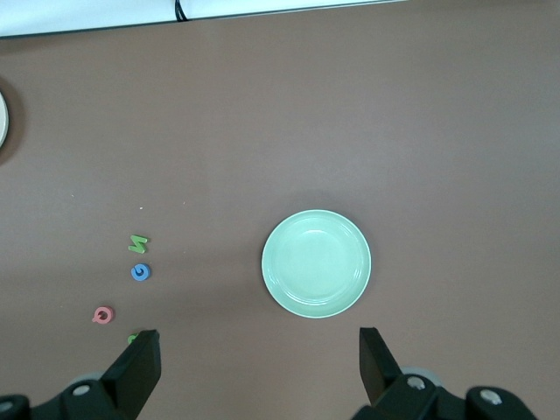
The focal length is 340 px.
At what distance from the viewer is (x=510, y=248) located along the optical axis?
62.7 centimetres

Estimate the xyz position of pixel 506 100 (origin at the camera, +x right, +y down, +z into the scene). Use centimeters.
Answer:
(41.3, -20.5, 61.8)

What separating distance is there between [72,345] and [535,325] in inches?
34.82

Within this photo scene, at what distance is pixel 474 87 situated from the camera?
24.35 inches

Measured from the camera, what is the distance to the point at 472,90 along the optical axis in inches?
24.36

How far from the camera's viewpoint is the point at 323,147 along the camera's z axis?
24.71 inches

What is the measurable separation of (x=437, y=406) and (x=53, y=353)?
76.7 centimetres

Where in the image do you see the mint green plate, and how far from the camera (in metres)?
(315, 263), 0.632 metres

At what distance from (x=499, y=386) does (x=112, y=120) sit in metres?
0.886

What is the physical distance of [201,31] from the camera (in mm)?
624

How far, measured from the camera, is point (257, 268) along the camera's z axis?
0.638m

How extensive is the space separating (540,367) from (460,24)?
657 mm

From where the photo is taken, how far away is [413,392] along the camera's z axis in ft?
0.325

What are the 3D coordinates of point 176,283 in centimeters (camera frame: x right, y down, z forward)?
(-20.1, 13.8, 64.1)

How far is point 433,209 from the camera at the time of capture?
2.058 feet
